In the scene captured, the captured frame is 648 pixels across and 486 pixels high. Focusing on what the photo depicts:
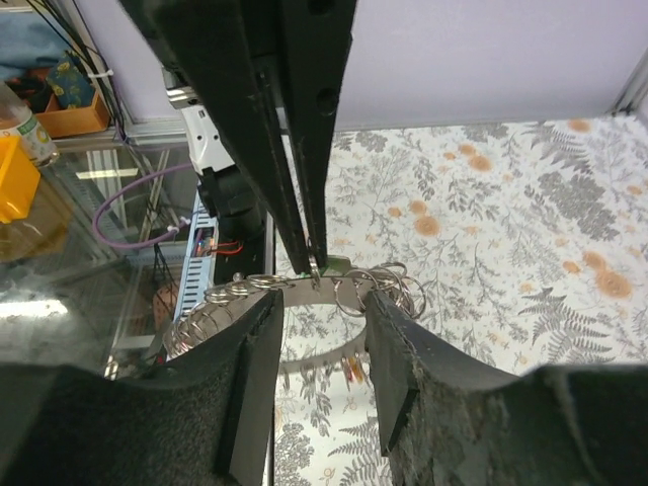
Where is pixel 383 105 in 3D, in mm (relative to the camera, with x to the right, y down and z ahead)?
(112, -284, 793)

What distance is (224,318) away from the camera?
0.626 ft

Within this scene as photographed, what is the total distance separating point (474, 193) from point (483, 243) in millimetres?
103

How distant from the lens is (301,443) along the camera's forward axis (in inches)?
16.92

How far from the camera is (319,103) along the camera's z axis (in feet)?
0.426

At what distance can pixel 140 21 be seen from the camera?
0.353 ft

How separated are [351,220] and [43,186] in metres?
0.536

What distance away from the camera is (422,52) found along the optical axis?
0.712 m

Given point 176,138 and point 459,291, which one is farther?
point 176,138

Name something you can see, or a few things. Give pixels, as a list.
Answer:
- ring [349,289]

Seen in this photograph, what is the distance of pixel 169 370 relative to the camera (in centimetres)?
7.4

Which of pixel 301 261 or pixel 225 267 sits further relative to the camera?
pixel 225 267

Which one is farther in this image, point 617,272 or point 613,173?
point 613,173

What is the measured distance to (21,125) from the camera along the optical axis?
25.24 inches

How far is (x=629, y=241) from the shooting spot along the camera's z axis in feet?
1.922

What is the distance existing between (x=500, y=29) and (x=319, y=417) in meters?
0.698

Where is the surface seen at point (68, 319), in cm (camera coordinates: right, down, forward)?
(-34.8, 9.7, 52.6)

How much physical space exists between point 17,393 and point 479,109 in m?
0.904
